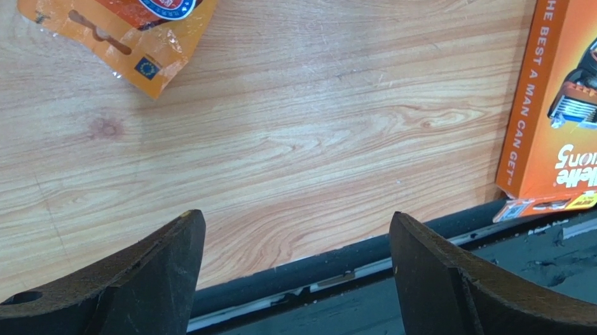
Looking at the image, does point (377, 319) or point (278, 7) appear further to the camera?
point (377, 319)

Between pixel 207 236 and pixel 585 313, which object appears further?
pixel 207 236

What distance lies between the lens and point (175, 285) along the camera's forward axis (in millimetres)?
113

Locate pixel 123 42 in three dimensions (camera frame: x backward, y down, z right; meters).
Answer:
(-0.186, -0.056, -0.079)

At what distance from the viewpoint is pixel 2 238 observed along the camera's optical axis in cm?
21.5

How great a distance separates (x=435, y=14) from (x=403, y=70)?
36 mm

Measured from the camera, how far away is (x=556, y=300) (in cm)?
7.5

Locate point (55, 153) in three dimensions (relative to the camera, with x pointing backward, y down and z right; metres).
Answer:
(-0.206, -0.007, -0.122)

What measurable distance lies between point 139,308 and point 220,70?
0.486 ft

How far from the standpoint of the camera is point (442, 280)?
0.309ft

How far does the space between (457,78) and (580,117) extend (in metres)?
0.090

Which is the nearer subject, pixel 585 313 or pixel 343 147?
pixel 585 313

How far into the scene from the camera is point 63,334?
60 millimetres

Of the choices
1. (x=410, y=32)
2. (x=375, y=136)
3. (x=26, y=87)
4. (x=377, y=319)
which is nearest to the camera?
(x=26, y=87)

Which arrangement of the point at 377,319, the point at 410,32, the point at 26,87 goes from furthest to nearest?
the point at 377,319
the point at 410,32
the point at 26,87

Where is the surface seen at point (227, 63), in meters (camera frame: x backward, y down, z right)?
(-0.213, -0.054, -0.036)

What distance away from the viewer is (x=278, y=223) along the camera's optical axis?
0.853 feet

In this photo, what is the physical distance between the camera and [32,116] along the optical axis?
0.196 m

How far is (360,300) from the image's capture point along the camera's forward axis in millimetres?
305

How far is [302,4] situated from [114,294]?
0.579 feet

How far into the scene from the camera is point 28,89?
19.1 cm

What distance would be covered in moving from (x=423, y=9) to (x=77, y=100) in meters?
0.189

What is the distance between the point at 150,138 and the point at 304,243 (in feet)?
0.390
